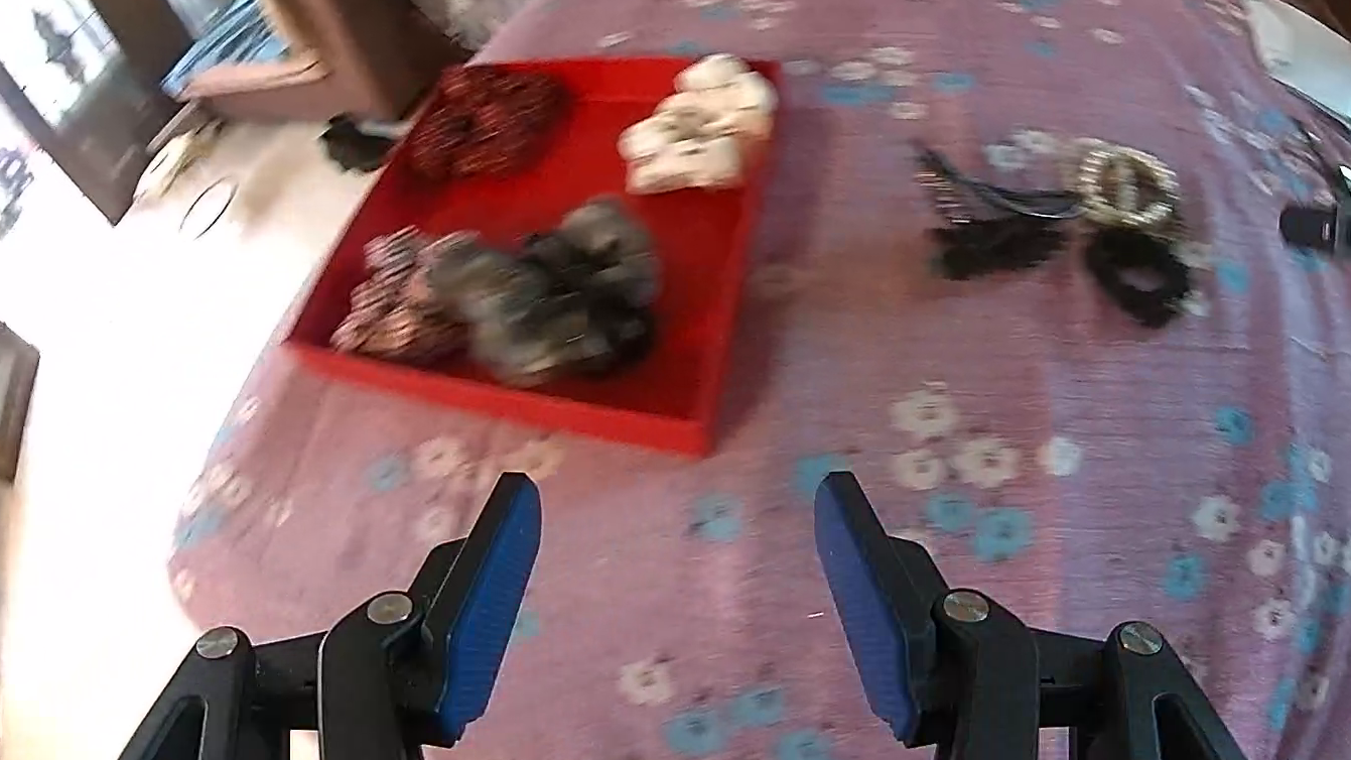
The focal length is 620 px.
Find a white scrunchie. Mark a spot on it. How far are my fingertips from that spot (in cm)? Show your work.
Where the fingertips would meet: pixel (679, 487), depth ≈ 13.1 cm
White scrunchie: pixel (700, 125), depth ≈ 33.3 cm
Forward = object depth - fingertip depth = 33.3 - 13.1 = 20.2 cm
Right of the fingertips ≈ 1.2 cm
Down from the fingertips ≈ -14.6 cm
Straight-line distance = √(forward² + right² + down²) = √(20.2² + 1.2² + (-14.6)²) = 25.0 cm
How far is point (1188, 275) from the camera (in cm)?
24.8
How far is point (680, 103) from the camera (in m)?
0.345
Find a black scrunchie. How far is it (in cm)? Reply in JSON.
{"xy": [1136, 278], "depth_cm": 26.0}
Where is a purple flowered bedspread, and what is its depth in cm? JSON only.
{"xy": [1036, 358], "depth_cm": 25.1}
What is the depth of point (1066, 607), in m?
0.191
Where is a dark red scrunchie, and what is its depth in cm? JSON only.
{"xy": [488, 125], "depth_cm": 35.8}
